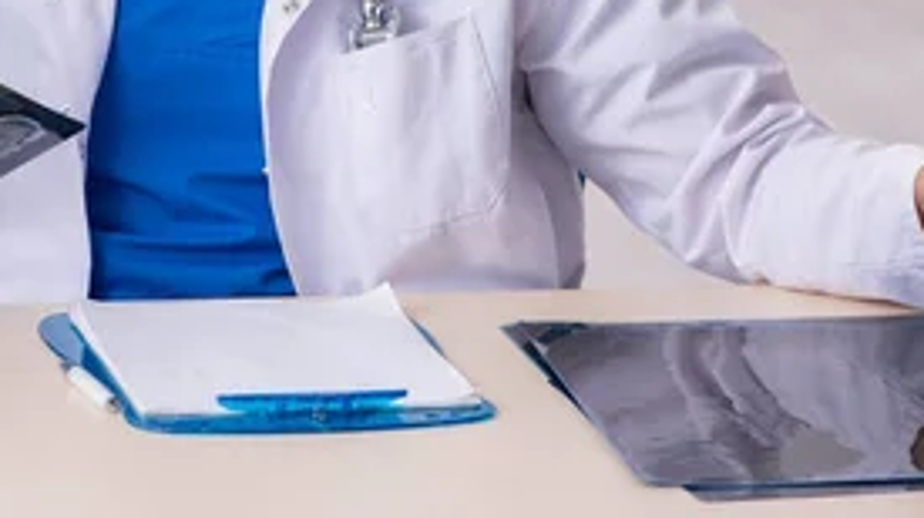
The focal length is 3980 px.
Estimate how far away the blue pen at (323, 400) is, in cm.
218.7
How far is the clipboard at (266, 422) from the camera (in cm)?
218.0
